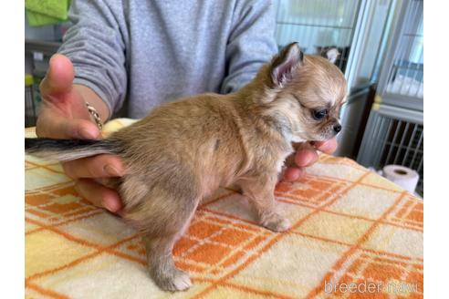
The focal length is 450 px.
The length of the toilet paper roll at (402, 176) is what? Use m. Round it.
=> 0.10 m
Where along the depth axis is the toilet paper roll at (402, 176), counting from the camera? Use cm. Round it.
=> 128 cm
